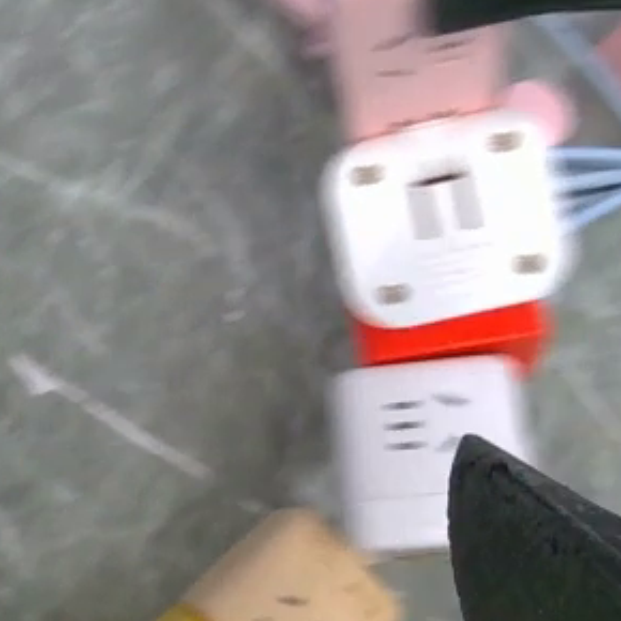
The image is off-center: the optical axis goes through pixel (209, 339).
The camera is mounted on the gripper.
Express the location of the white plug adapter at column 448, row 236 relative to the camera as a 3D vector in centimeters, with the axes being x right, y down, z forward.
7.0, -3.0, 27.0
